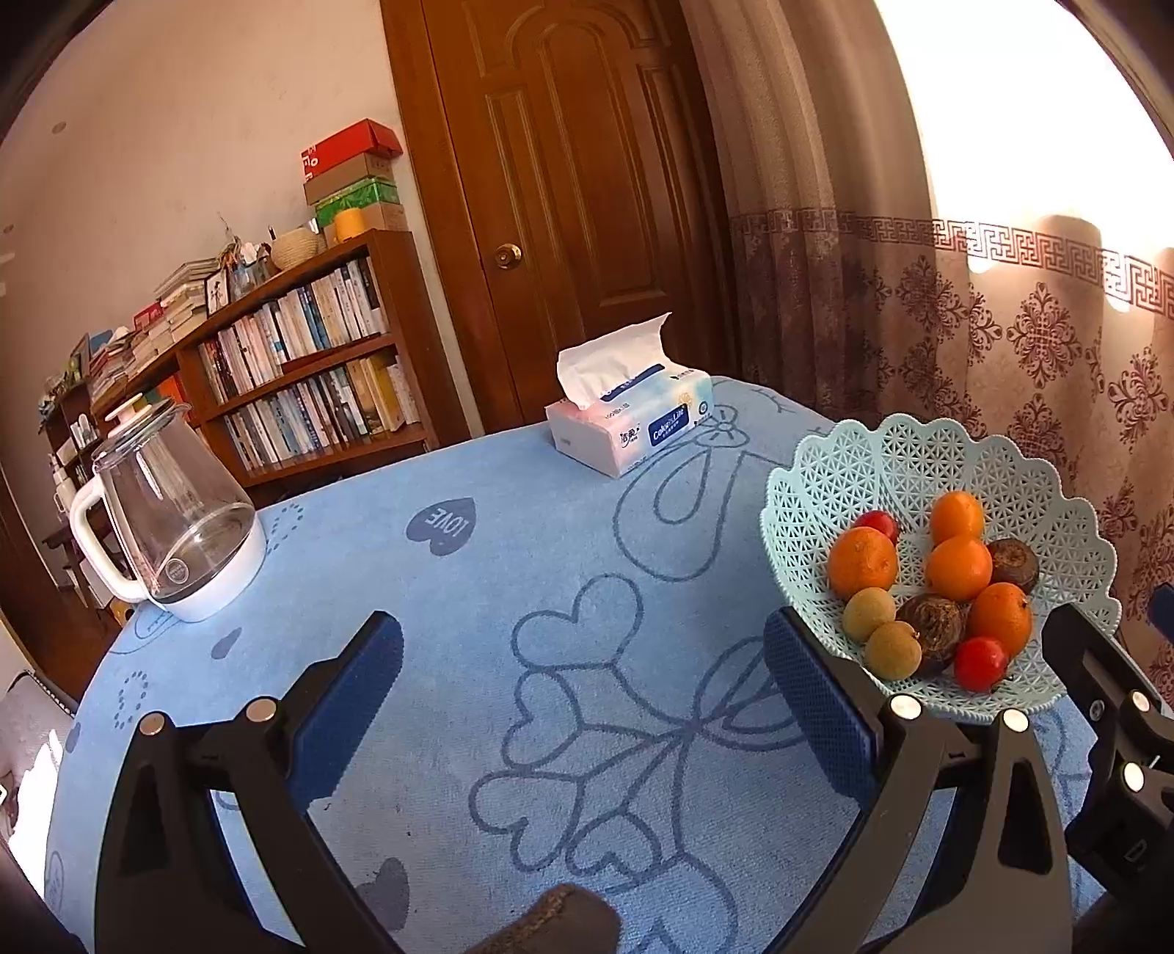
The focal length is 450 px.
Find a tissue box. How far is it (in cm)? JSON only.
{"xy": [662, 402], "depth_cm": 36.3}
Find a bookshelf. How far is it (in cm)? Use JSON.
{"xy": [413, 336], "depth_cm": 101.4}
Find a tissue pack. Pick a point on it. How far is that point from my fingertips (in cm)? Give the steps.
Where the fingertips would meet: pixel (581, 601), depth ≈ 13.1 cm
Tissue pack: pixel (613, 428), depth ≈ 34.0 cm
Forward = object depth − fingertip depth = 34.0 − 13.1 = 20.9 cm
Right of the fingertips ≈ 2.4 cm
Down from the fingertips ≈ -7.6 cm
Distance = √(forward² + right² + down²) = √(20.9² + 2.4² + (-7.6)²) = 22.4 cm
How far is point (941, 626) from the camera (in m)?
0.148
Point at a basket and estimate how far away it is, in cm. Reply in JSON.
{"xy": [902, 465], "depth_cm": 24.3}
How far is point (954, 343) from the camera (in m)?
0.497
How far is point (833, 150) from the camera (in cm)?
56.1
